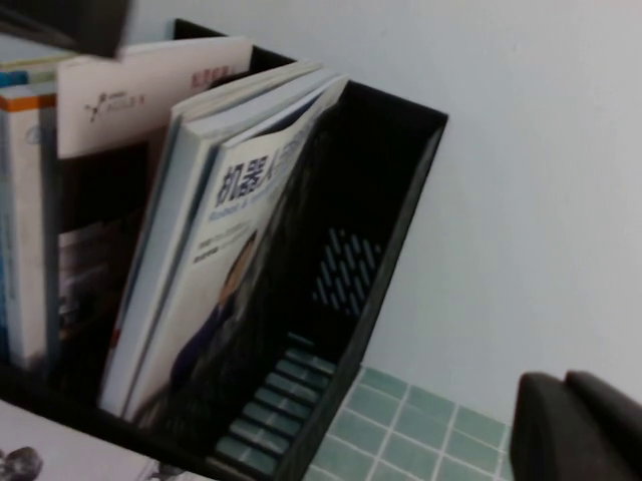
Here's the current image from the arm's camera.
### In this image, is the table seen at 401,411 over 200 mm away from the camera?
Yep

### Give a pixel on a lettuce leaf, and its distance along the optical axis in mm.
No lettuce leaf in this image

